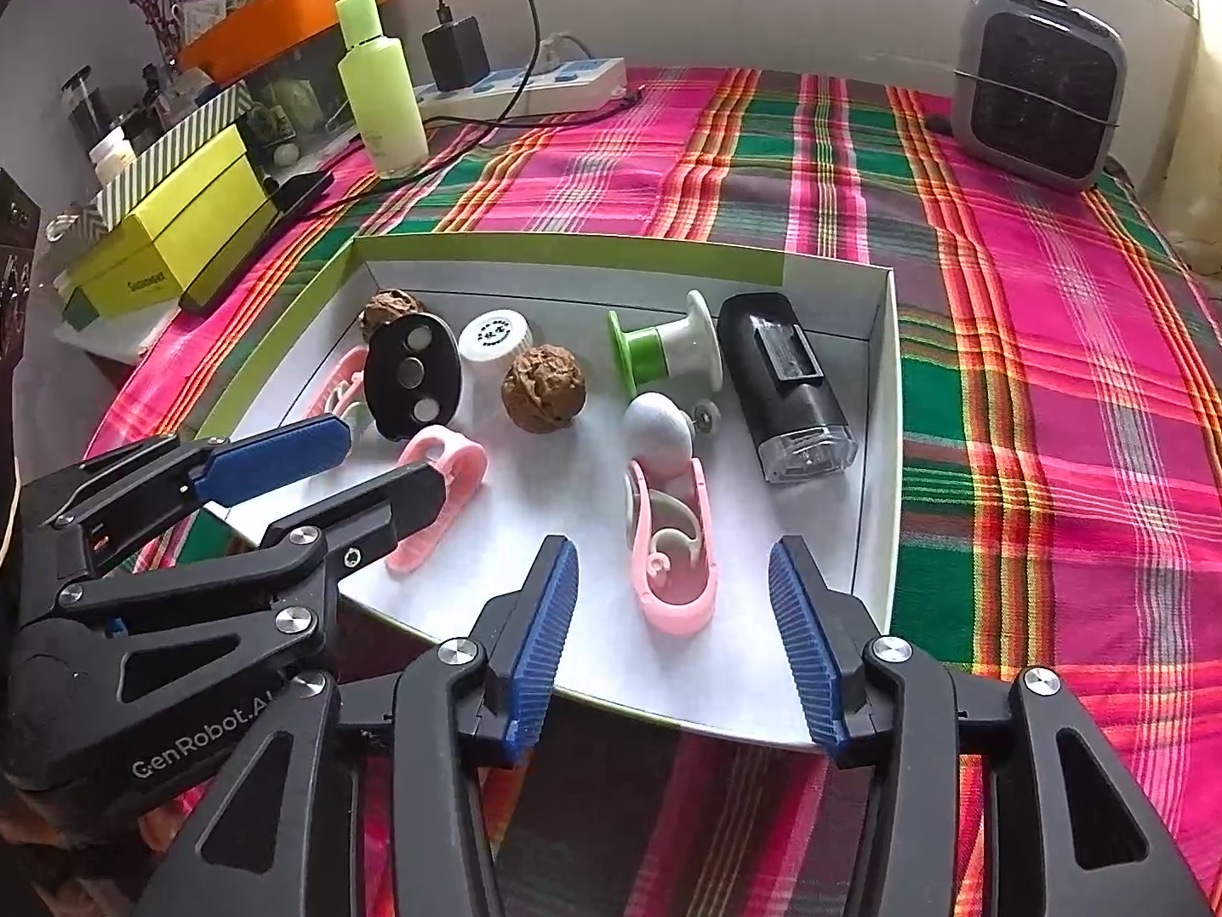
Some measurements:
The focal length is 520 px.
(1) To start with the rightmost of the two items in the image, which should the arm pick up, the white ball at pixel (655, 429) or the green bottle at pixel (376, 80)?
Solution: the white ball
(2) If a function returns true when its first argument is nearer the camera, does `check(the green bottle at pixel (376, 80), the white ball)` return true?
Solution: no
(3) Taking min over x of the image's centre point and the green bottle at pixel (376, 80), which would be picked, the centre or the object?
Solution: the object
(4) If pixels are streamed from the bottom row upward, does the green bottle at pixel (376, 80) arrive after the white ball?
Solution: yes
